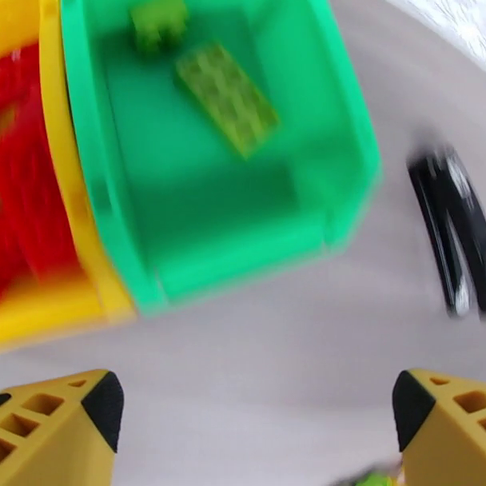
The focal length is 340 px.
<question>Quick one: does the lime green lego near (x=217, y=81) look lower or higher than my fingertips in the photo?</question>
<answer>higher</answer>
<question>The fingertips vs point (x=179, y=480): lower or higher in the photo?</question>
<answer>higher</answer>
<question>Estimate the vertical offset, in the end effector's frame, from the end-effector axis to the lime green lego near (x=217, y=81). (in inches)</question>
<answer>3.3 up</answer>
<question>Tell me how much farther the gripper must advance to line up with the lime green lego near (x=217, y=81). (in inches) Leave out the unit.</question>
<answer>5.5</answer>
